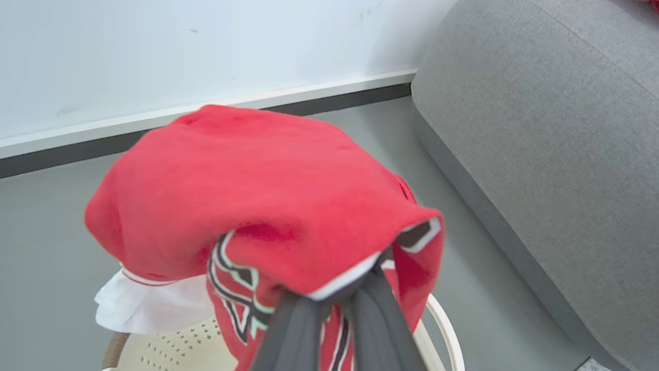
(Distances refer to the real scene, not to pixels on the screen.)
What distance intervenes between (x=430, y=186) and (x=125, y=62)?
551 mm

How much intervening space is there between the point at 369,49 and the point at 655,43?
423 mm

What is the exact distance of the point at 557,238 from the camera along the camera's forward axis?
16.16 inches

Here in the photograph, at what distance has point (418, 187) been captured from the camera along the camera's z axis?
2.097 ft

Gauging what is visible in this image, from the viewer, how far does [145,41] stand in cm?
45.3

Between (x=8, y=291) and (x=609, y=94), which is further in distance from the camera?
(x=8, y=291)

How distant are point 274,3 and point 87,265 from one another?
468mm

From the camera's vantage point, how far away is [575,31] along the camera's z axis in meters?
0.375

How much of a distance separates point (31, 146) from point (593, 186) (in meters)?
0.758

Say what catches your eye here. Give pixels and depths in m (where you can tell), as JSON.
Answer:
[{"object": "cream basket", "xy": [451, 350], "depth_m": 0.295}, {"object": "red jersey", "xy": [260, 196]}]

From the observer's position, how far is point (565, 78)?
0.373 meters

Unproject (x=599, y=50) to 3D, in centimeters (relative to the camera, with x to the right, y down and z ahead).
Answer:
(29.8, -15.0, 35.7)

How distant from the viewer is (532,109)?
40.5 centimetres

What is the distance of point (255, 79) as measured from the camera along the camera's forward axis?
584mm

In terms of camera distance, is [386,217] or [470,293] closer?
[386,217]

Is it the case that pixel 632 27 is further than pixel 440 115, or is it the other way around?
pixel 440 115

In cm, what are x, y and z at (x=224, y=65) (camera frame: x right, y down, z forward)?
(-17.2, -19.6, 53.5)

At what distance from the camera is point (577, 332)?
43.4cm
